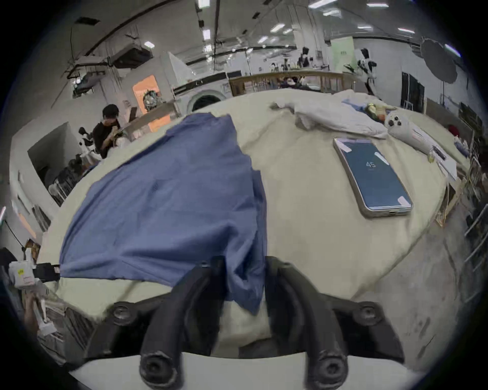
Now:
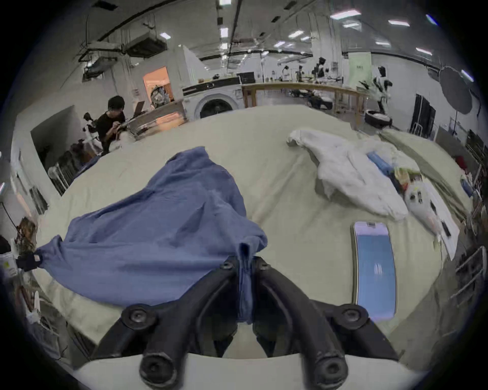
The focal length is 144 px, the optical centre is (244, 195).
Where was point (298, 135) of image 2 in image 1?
[281, 101]
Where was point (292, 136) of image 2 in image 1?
[275, 101]
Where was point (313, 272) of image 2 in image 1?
[301, 172]
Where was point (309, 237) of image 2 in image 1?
[292, 151]
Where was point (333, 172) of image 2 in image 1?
[307, 107]
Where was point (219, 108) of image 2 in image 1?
[210, 103]
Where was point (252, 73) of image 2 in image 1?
[239, 72]
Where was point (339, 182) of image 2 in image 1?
[314, 112]
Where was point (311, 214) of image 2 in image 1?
[293, 139]
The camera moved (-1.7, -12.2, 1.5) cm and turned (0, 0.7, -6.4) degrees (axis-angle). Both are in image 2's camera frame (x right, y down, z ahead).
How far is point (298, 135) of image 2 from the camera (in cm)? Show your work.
In image 1: (281, 101)
Lens distortion: too large to triangulate
Depth ≈ 39.6 cm
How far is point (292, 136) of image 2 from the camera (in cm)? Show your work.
In image 1: (275, 101)
Lens distortion: too large to triangulate
Depth ≈ 39.4 cm
